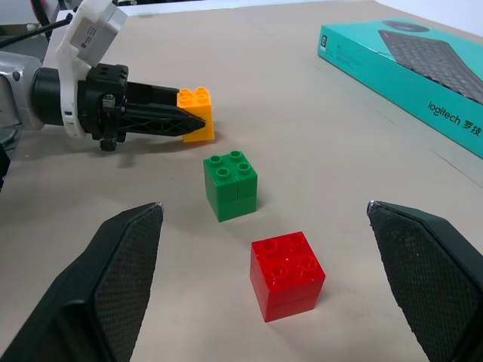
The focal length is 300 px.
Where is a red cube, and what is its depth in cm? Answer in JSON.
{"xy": [287, 275], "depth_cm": 14.3}
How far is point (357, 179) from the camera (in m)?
0.254
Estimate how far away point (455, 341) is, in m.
0.063
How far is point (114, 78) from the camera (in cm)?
24.0
